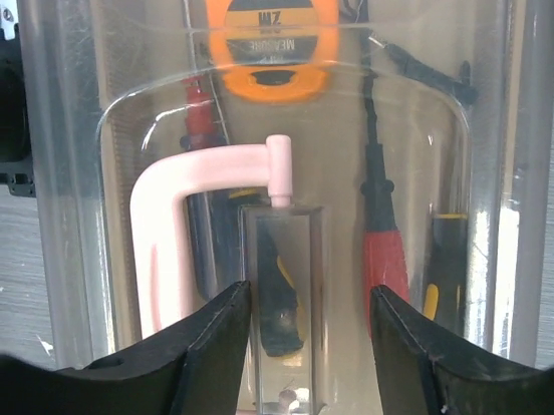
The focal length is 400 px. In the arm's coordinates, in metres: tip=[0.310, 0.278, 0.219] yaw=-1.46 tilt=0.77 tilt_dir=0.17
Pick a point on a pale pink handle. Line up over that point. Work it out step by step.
Pale pink handle: at (175, 177)
Going straight down, the gripper lands at: (310, 290)
Error right in the image ≈ -0.054 m
Error up in the image ≈ 0.043 m
Image right, in the arm's axes = (cos(yaw), sin(yaw)) = (cos(-1.46), sin(-1.46)) = (0.111, -0.994)
Image up, in the arm's axes = (-sin(yaw), cos(yaw)) = (0.994, 0.111)
Move = error right × image right + error up × image up = -0.054 × (0.111, -0.994) + 0.043 × (0.994, 0.111) = (0.037, 0.058) m
New position = tip + move = (0.310, 0.278) + (0.037, 0.058) = (0.347, 0.336) m
Length of the move = √(0.037² + 0.058²) = 0.069 m
Already lined up (within 0.02 m)? 0.069 ≥ 0.02, so no
